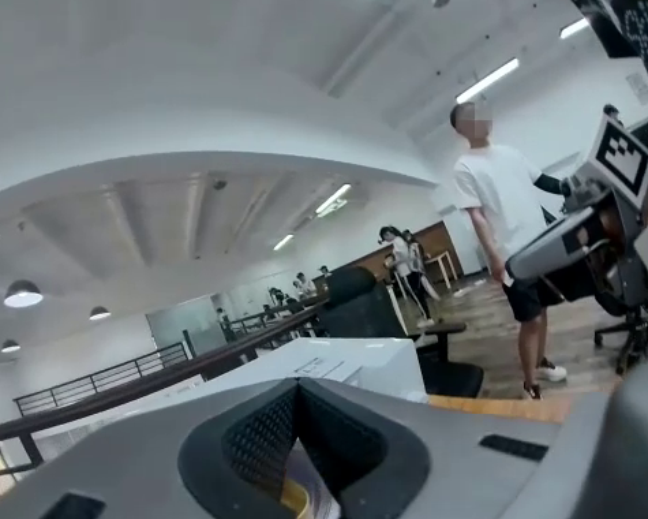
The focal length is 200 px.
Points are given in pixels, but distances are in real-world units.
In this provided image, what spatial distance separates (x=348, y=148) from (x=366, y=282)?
5.642ft

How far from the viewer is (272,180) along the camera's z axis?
3.838 m

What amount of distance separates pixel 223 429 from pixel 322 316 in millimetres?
1071

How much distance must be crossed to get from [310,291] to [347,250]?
4.332 ft

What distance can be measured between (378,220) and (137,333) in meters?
6.204

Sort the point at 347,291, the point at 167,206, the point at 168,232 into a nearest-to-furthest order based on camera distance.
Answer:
the point at 347,291 < the point at 167,206 < the point at 168,232

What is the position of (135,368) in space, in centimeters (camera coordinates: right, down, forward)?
(-426.9, 244.0, 316.0)

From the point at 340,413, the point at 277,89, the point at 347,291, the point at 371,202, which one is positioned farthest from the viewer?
the point at 371,202

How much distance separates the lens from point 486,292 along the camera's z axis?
8.949 feet

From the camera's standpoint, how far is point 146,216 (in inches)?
117.62

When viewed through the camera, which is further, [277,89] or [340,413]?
[277,89]

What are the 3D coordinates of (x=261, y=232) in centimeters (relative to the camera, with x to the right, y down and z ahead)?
(-160.6, -70.8, 514.9)

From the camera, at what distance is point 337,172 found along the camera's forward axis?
7.088ft

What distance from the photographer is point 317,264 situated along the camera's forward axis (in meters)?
5.101

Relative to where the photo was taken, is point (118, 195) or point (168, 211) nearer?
point (118, 195)

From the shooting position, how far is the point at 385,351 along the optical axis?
261 millimetres

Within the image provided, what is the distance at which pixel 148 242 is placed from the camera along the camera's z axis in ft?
11.728

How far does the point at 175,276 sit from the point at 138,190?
2.543 metres

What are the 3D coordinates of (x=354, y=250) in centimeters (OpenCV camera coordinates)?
(71.0, -21.3, 490.2)

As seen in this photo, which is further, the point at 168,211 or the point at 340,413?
the point at 168,211

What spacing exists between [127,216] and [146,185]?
32.39 inches

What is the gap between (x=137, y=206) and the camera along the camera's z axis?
2669mm

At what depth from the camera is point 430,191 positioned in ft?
13.018
